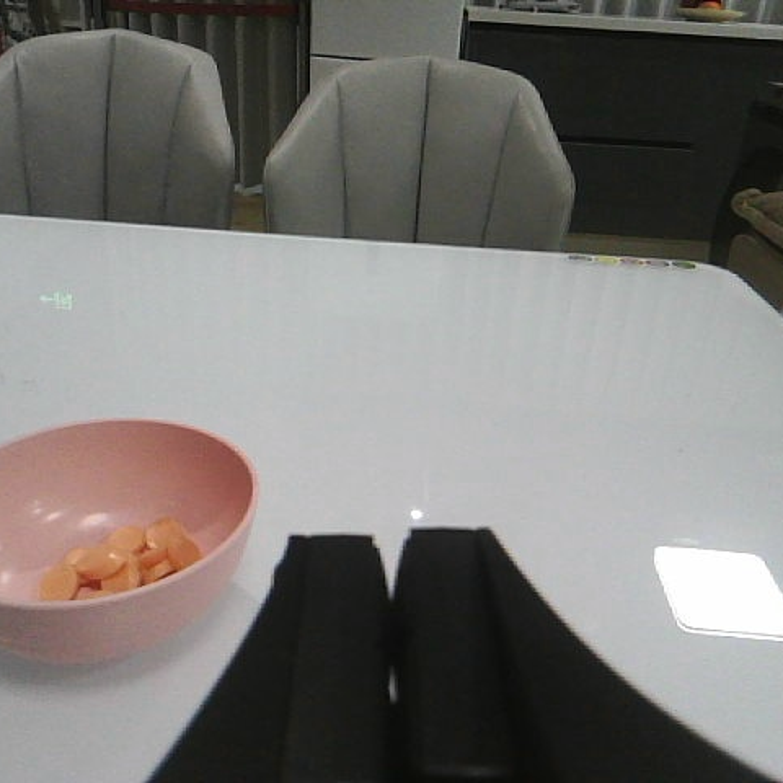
Input: Is the bowl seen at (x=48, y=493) at a distance of less than 50 centimetres from the tips of the gripper fingers?
Output: Yes
